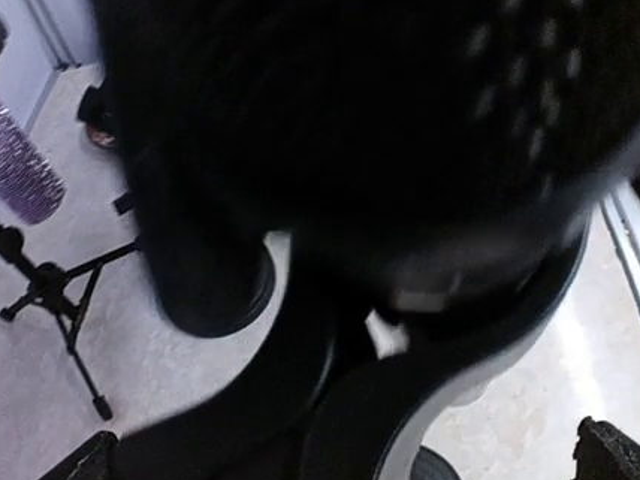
Checking: how far is the point at (8,18) from my camera right now in m?
~0.676 metres.
Find the distance between the point at (452,434) and the camera. Report lengths in m.
~0.371 metres.
When you look at this photo, can you tell me which of the two, the point at (102,420) or the point at (561,473), is positioned farther away from the camera that took it?
The point at (102,420).
The point at (486,453) vs the point at (32,296), which is nearer the lens?
The point at (486,453).
How much distance separates the camera from the point at (622,376) in m?
~0.365 metres.
how far between the point at (486,453) and the point at (561,473)
Report lengths in m.
~0.059 metres.
